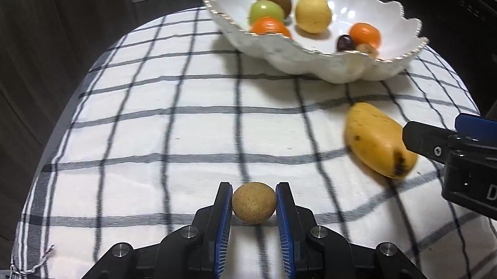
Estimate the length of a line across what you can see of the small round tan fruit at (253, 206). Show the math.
True size ~ 2.1 cm
Opposite edges: (253, 182), (253, 224)
Apparent size = 224 - 182 = 42 px
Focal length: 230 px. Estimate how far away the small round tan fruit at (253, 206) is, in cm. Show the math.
Distance from the camera = focal length * true size / apparent size = 230 * 2.1 / 42 = 11.5 cm
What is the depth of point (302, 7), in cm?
26.2
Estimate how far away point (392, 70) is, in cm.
18.4
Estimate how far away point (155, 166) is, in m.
0.167
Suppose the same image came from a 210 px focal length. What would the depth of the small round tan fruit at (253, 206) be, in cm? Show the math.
Distance from the camera = focal length * true size / apparent size = 210 * 2.1 / 42 = 10.5 cm
